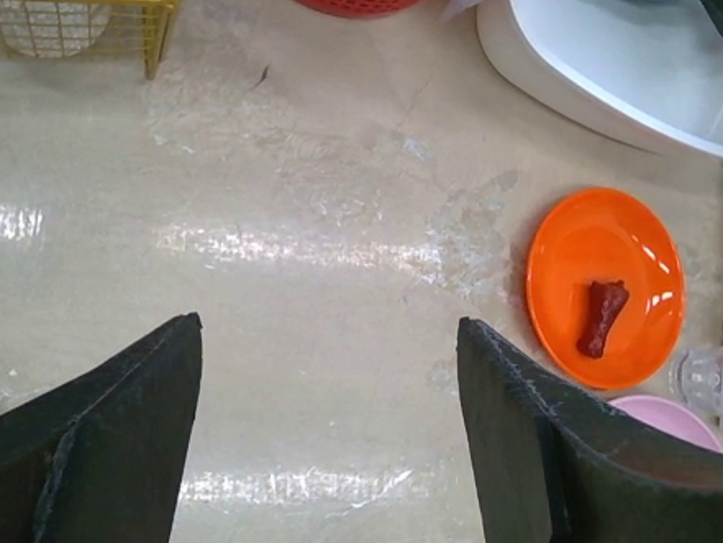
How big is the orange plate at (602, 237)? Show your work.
True size ≈ 15.2 cm
Opposite edges: (605, 189), (605, 389)
Apparent size = 389 − 189 = 200 px
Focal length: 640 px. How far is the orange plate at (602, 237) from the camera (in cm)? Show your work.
Distance = focal length × true size / apparent size = 640 × 15.2 / 200 = 48.6 cm
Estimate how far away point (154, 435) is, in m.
0.11
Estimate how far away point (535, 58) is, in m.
0.42
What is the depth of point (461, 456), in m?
0.44
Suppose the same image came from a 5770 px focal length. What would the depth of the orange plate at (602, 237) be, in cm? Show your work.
Distance = focal length × true size / apparent size = 5770 × 15.2 / 200 = 438.5 cm
